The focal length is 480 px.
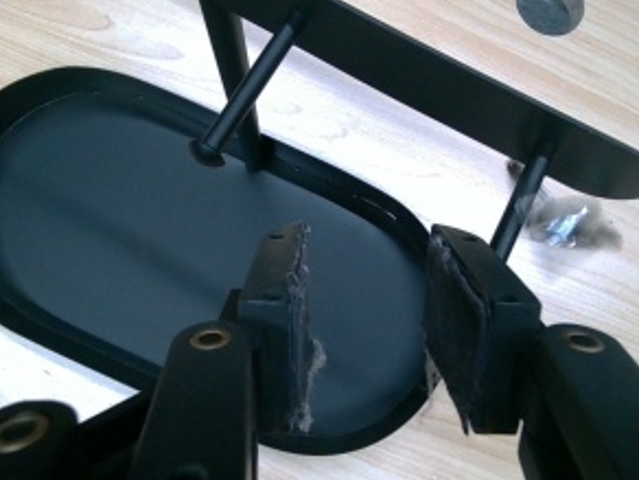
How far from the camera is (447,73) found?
0.104 metres

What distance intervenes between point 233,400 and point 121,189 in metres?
0.262

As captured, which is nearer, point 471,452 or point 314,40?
point 314,40

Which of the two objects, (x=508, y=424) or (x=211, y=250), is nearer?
(x=508, y=424)

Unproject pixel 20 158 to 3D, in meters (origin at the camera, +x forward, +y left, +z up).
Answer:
(0.293, 0.182, 0.049)

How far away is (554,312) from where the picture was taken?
29.9cm

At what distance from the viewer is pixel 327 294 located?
29.0cm

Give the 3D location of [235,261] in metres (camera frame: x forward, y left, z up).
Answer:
(0.290, 0.051, -0.013)

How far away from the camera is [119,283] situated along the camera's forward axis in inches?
11.21

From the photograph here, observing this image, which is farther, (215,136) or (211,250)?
(211,250)

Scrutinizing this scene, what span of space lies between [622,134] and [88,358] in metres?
0.371

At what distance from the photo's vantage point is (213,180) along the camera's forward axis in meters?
0.297

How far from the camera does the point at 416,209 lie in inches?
12.01

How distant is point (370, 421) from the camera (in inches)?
11.07

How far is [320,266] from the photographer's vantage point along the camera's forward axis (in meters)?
0.292

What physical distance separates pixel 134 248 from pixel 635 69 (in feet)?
1.171

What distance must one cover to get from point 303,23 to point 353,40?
1.3cm
